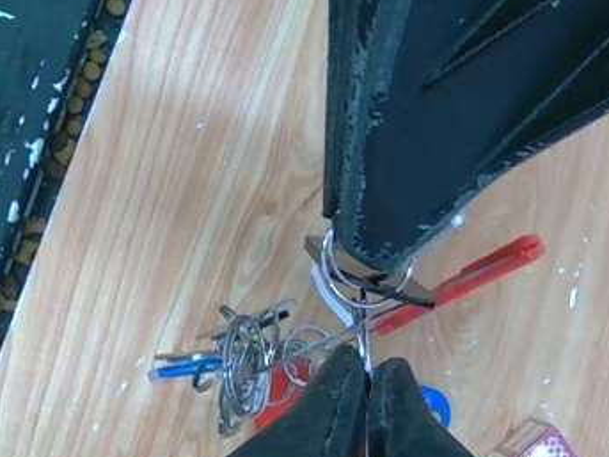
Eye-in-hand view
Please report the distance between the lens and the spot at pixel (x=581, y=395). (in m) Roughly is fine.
~0.32 m
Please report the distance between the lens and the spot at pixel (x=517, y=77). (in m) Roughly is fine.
~0.12 m
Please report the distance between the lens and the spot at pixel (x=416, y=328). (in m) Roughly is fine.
~0.31 m
